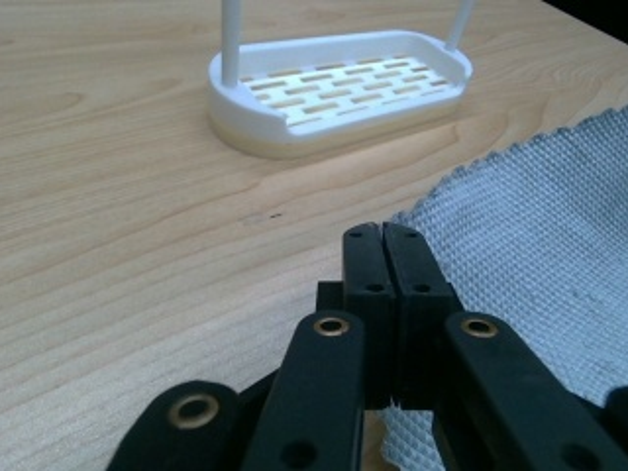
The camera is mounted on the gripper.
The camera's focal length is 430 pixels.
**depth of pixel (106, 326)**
14 cm

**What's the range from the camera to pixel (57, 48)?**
25 cm

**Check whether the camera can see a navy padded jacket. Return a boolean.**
false

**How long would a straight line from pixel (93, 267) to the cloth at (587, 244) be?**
21 cm

